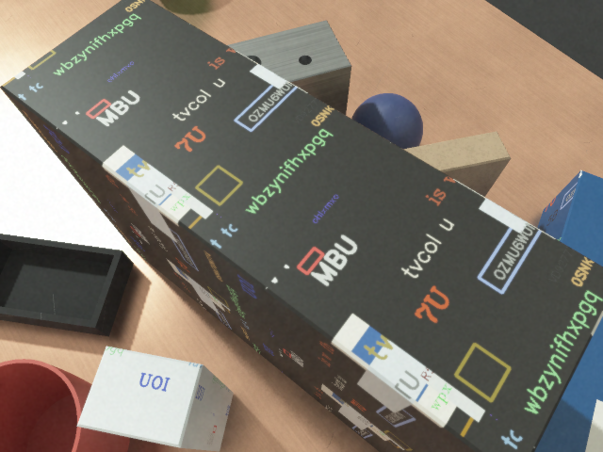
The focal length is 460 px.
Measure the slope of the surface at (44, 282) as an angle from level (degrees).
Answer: 0°
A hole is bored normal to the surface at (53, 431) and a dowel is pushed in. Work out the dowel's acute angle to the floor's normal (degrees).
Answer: 0°
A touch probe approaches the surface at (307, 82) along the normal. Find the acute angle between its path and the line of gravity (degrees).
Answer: 89°
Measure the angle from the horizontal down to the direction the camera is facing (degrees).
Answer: 63°
